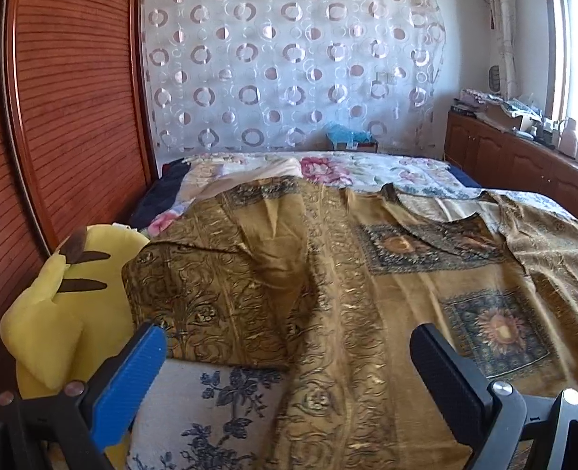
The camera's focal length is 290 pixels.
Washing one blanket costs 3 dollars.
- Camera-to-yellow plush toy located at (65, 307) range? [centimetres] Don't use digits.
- thirty-two centimetres
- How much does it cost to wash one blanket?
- 3 dollars
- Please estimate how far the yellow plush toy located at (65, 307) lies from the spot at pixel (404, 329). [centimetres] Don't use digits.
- forty-three centimetres
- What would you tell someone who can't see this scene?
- It shows a bedroom with a large patterned cloth spread loosely over a bed, and a soft plush toy at the left. Behind the bed is a wall or curtain decorated with circles, with wooden cabinets on the right and slatted wooden panels on the left. Two gripper fingers reach in from the bottom of the view.
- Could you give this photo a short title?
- Bedroom with rumpled bedding
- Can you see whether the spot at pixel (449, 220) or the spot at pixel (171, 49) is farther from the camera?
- the spot at pixel (171, 49)
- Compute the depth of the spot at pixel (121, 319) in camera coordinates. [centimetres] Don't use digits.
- thirty-seven centimetres
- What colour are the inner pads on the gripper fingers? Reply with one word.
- Blue
